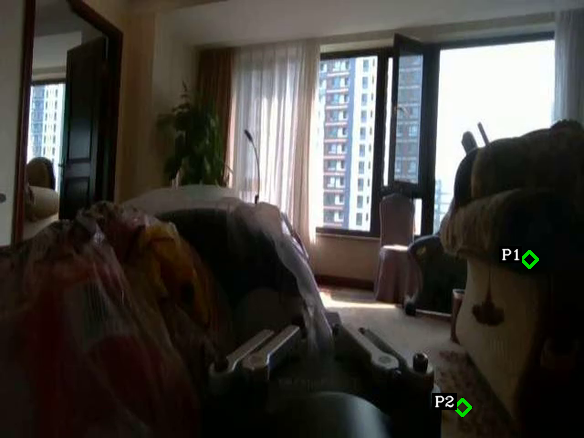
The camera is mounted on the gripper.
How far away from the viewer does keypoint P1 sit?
92 centimeters
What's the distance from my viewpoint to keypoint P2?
118 centimeters
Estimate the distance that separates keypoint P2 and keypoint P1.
53 centimeters
